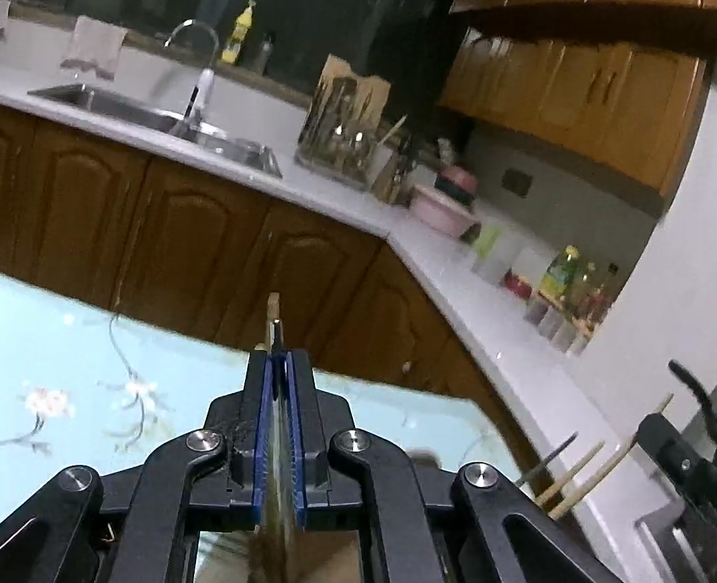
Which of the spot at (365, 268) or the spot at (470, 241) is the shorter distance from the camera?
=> the spot at (365, 268)
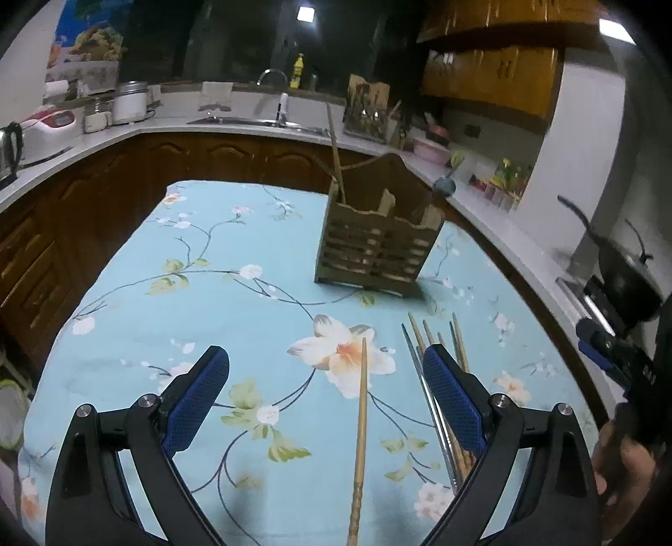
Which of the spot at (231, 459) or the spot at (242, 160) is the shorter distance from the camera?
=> the spot at (231, 459)
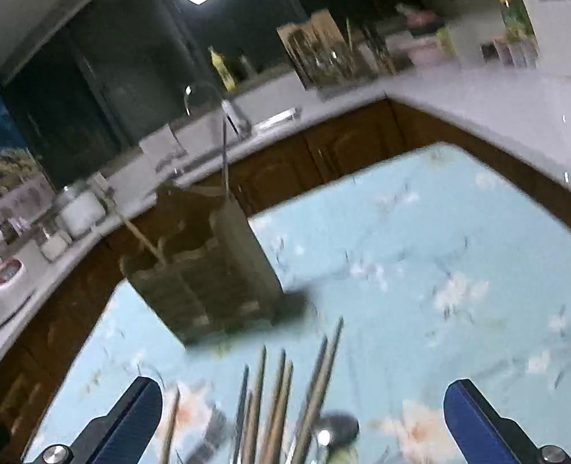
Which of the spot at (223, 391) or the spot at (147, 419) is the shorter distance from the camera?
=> the spot at (147, 419)
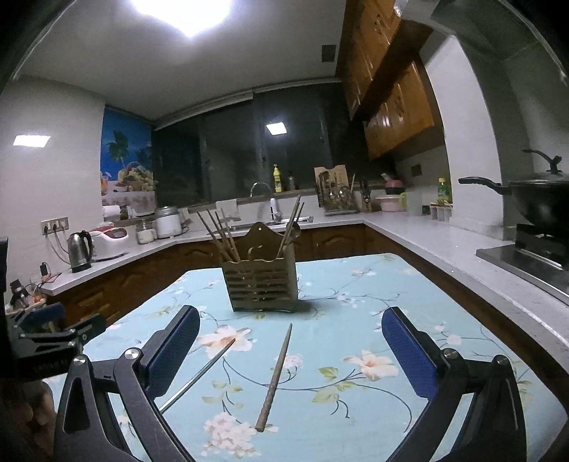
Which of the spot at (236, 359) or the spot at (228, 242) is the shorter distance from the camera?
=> the spot at (236, 359)
